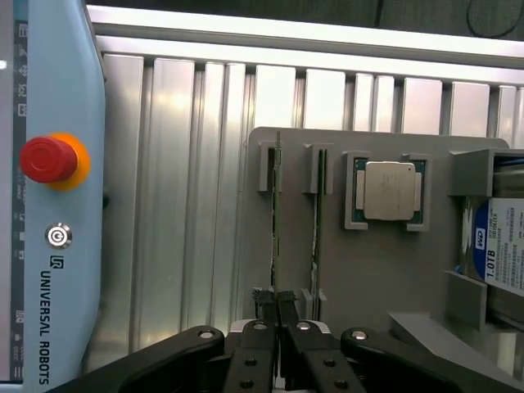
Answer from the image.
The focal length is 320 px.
Width-wise, the square silver processor comes in at 0.038 m.
The distance between the lens and the square silver processor is 0.237 m.
